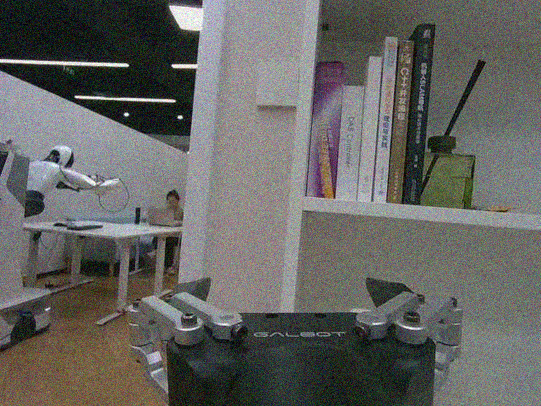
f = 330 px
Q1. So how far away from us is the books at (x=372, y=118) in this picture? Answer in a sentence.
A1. The depth at the books at (x=372, y=118) is 47.1 cm.

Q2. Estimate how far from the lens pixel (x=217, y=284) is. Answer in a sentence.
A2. Pixel (x=217, y=284) lies at roughly 70.3 cm from the camera.

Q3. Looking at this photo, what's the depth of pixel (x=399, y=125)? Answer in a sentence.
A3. The distance between the camera and pixel (x=399, y=125) comes out to 46.5 cm.

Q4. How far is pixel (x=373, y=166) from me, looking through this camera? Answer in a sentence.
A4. From where the picture was taken, pixel (x=373, y=166) is about 47.0 cm away.

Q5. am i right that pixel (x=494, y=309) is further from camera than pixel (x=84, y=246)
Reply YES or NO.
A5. NO.

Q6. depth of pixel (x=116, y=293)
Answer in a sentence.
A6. Relative to the camera, pixel (x=116, y=293) sits at a depth of 335.7 cm.

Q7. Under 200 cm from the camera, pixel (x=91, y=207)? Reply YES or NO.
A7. NO.

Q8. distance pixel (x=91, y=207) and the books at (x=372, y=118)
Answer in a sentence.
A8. The distance from pixel (x=91, y=207) to the books at (x=372, y=118) is 437.3 cm.

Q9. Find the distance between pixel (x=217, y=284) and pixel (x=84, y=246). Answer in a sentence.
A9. Pixel (x=217, y=284) and pixel (x=84, y=246) sit about 389.1 cm from each other.

